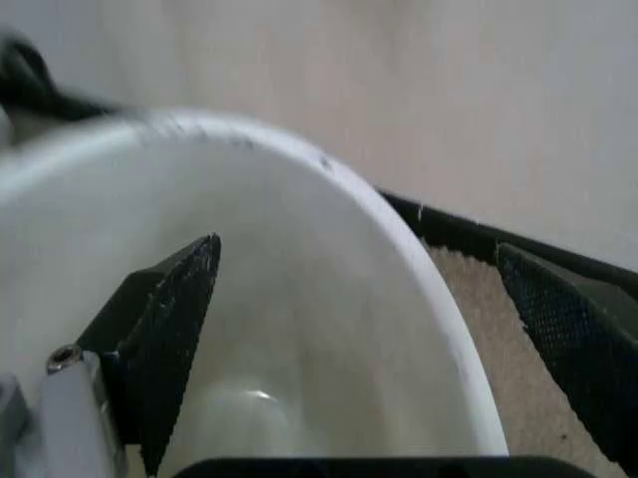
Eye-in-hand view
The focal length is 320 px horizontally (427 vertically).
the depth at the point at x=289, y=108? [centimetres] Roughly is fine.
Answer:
41 cm
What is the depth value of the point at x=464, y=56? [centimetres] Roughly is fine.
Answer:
32 cm
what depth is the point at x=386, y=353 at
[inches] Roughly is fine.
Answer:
7 in
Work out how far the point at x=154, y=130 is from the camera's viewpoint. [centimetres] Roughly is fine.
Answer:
16 cm
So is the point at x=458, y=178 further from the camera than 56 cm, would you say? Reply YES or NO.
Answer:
NO
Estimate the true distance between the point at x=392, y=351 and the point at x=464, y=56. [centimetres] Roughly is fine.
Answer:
25 cm
